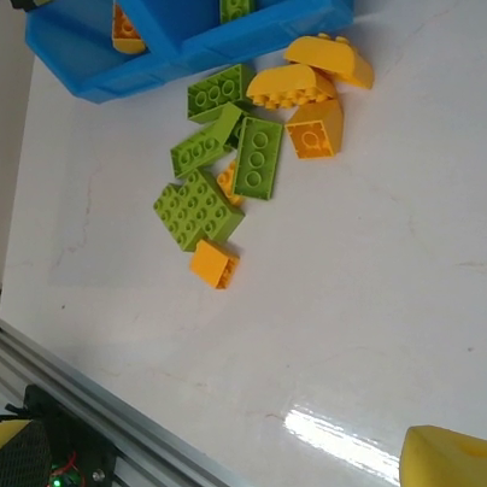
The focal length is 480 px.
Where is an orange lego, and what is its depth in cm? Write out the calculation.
Pixel: (292, 84)
Edge pixels: (247, 94), (326, 78)
Apparent size = √((326 − 247)² + (94 − 78)²) = 81 px
True size ≈ 6.3 cm
Distance = focal length × true size ÷ apparent size = 480 × 6.3 ÷ 81 = 37.3 cm
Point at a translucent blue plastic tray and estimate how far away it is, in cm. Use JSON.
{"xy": [176, 21], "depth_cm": 39.1}
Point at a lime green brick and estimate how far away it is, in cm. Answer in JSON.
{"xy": [222, 88], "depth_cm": 41.7}
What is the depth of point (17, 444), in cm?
8.2
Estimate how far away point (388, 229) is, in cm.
33.0
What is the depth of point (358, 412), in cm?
34.0
